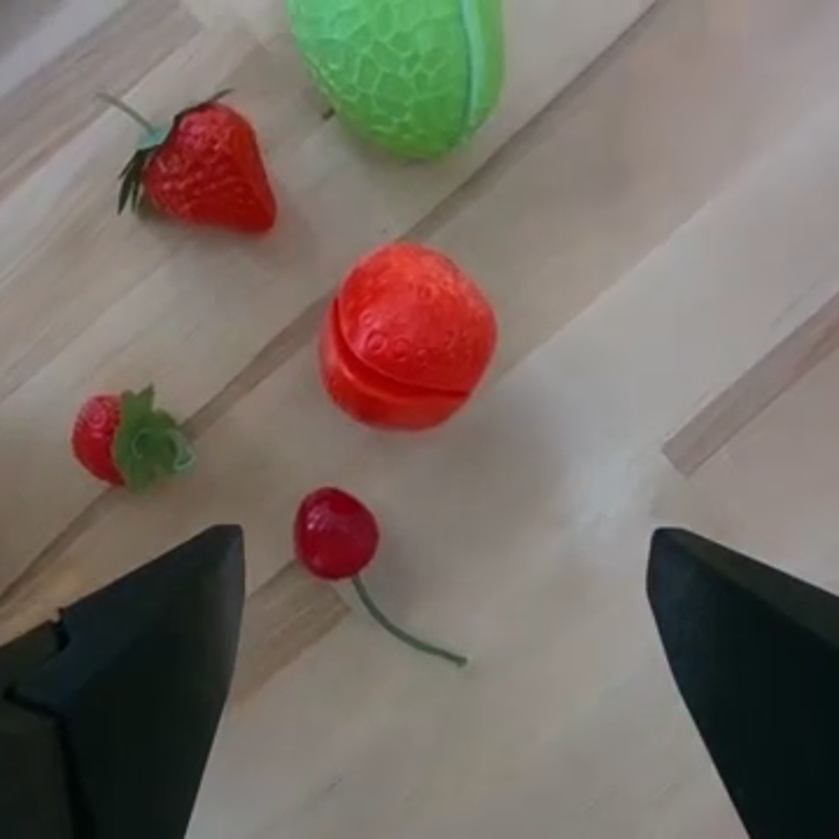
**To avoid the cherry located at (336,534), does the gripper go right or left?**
Right

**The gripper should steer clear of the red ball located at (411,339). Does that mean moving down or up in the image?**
Down

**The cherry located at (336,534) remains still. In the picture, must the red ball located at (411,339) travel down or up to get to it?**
Down

